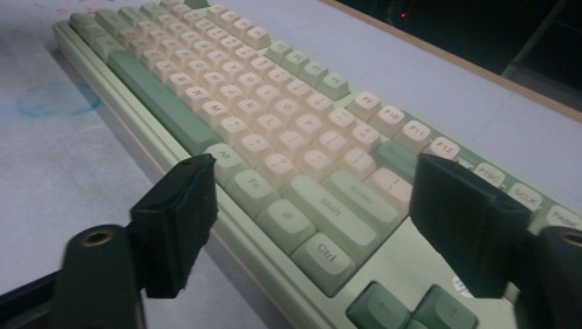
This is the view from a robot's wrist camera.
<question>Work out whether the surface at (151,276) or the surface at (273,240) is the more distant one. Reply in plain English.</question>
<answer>Between the surface at (151,276) and the surface at (273,240), the object deeper in the scene is the surface at (273,240).</answer>
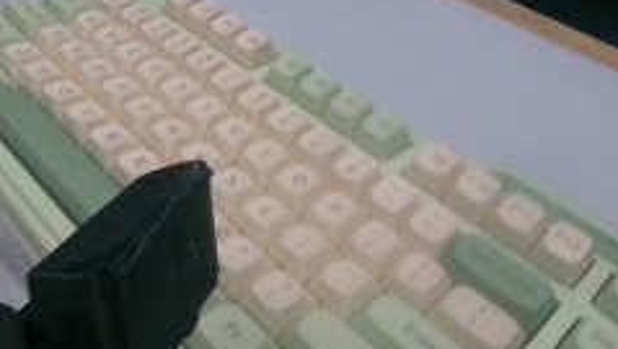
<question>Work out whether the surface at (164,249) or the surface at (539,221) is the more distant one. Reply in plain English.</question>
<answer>Between the surface at (164,249) and the surface at (539,221), the object deeper in the scene is the surface at (539,221).</answer>
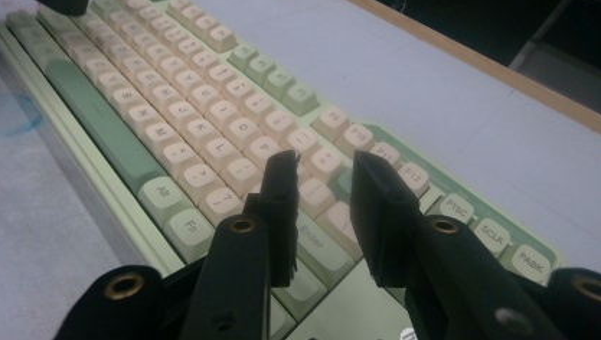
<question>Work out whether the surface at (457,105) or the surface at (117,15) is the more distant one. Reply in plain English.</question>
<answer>Between the surface at (457,105) and the surface at (117,15), the object deeper in the scene is the surface at (457,105).</answer>
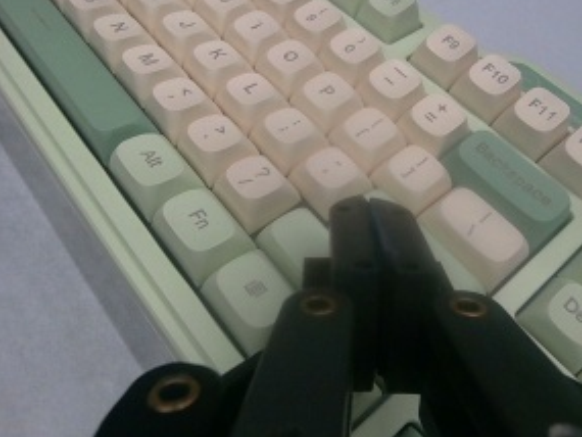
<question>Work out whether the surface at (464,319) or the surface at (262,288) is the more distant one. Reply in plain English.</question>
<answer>Between the surface at (464,319) and the surface at (262,288), the object deeper in the scene is the surface at (262,288).</answer>
